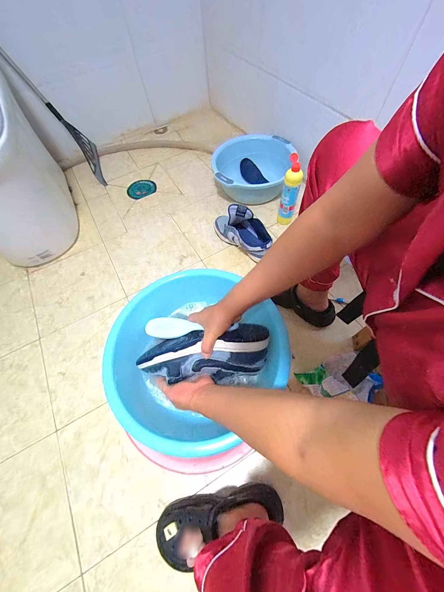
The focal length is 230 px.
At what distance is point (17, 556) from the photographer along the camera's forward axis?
1.645 feet

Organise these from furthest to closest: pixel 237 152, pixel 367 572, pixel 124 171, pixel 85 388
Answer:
1. pixel 124 171
2. pixel 237 152
3. pixel 85 388
4. pixel 367 572

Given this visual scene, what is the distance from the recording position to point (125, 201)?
108.5 centimetres

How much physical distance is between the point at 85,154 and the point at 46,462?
1.25 meters

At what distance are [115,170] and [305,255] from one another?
1219mm

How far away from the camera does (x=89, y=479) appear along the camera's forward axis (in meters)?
0.57

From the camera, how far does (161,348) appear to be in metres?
0.48

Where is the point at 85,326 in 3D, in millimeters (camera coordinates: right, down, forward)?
(-460, 104, 776)

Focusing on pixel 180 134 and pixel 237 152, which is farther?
pixel 180 134

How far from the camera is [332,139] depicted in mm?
383

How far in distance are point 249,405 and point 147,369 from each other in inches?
9.81

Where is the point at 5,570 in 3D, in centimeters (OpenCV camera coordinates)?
(-46.3, 58.6, 49.2)

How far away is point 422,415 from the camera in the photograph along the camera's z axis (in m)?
0.15

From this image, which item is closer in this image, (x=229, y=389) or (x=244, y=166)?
(x=229, y=389)

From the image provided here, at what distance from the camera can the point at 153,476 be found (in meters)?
0.56

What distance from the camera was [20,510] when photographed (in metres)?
0.54

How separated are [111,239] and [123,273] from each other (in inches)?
7.40

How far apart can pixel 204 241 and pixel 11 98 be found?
2.656 feet

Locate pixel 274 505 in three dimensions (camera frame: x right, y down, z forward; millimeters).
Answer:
(113, 450, 495)

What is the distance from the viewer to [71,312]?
0.80 m

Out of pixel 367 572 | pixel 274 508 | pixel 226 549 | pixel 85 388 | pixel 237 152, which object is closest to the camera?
pixel 367 572

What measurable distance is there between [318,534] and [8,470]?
0.76 m

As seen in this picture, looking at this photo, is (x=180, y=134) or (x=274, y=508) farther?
(x=180, y=134)
